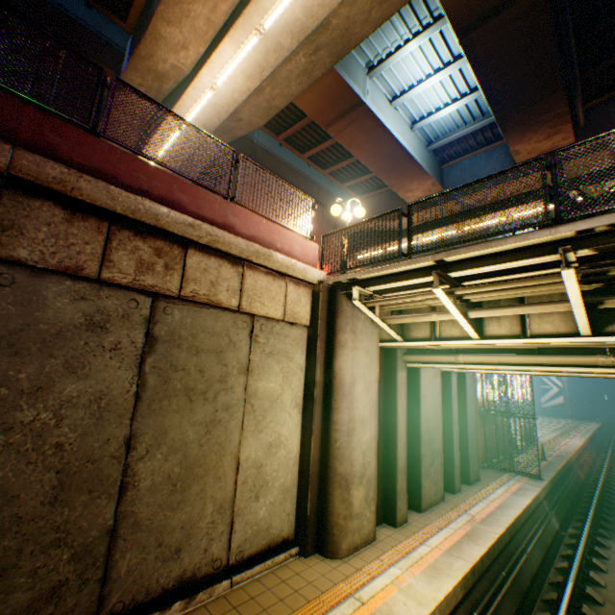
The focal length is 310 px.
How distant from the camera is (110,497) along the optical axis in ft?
14.4

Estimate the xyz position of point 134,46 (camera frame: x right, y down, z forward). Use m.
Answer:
(-5.79, -8.71, 10.27)

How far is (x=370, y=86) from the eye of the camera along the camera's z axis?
1209 cm

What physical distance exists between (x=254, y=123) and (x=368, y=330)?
9470 millimetres

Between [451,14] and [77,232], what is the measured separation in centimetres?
1117

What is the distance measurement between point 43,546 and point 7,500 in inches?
30.3

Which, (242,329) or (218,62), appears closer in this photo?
(242,329)

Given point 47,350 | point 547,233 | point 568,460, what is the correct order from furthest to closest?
point 568,460
point 547,233
point 47,350

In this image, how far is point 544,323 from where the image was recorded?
6188 millimetres

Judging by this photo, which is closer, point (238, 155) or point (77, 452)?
point (77, 452)

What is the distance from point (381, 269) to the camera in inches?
262

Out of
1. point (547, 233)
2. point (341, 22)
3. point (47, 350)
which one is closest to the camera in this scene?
point (47, 350)

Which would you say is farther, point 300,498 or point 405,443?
point 405,443

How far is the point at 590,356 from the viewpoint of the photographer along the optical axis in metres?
6.15

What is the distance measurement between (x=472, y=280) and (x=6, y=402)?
7.65 m

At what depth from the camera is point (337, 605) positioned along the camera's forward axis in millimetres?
5082

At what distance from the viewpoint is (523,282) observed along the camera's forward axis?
206 inches

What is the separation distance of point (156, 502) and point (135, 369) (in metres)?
2.09

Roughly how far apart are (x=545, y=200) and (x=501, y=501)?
10.1 meters

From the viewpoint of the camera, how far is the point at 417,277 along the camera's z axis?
20.8 ft

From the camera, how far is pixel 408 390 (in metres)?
9.84

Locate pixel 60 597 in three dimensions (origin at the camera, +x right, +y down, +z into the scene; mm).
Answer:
(-3148, 3686, 3912)

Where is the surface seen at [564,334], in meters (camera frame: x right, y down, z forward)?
(4.96, 0.53, 5.93)
